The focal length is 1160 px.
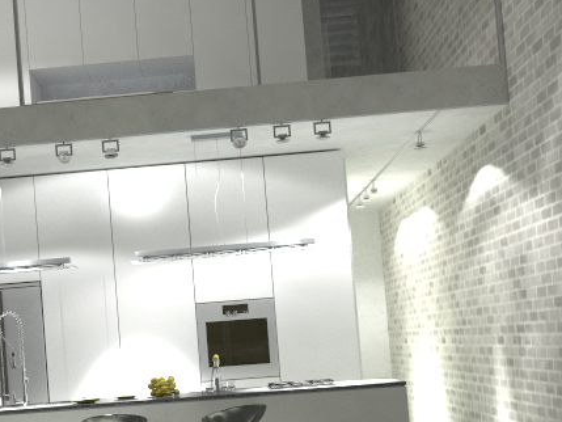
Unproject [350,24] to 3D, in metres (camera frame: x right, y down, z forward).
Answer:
(0.77, -2.13, 13.76)

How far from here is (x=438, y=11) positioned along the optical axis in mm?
11505

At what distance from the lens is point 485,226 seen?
1013cm

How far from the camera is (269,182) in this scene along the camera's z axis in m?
10.5

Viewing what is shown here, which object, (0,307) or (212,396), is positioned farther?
(0,307)

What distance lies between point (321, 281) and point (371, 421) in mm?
2205

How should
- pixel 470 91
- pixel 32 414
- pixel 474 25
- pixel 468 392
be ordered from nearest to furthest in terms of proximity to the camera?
1. pixel 32 414
2. pixel 470 91
3. pixel 474 25
4. pixel 468 392

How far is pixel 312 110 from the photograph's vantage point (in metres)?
9.04

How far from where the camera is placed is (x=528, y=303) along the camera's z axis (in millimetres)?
8912

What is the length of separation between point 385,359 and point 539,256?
7677 mm

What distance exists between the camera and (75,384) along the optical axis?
1018cm

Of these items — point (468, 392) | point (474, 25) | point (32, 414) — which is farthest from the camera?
point (468, 392)

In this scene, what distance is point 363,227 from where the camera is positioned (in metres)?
16.2

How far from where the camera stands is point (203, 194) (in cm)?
1044

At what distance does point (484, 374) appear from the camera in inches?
414

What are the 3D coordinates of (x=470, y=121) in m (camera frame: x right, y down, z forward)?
(1.53, -0.72, 9.79)

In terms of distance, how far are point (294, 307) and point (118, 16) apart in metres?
4.25

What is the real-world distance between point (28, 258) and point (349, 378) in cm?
306

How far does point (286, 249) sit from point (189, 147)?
52.4 inches

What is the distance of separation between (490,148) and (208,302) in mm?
2719

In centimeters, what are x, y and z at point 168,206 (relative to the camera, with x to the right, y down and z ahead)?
(-101, -4, 1041)

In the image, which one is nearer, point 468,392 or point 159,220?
point 159,220

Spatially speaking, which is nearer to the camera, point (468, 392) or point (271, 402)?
point (271, 402)
